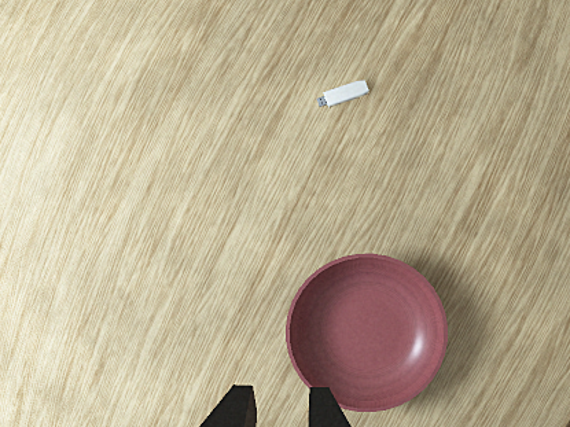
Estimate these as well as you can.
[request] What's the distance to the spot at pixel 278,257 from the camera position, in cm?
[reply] 37.0
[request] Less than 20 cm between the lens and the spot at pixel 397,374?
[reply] No
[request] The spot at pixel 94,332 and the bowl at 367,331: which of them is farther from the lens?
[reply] spot at pixel 94,332
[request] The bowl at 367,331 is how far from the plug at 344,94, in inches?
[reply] 7.6
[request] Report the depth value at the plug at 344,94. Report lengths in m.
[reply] 0.364
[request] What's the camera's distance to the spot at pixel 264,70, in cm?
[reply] 38.7
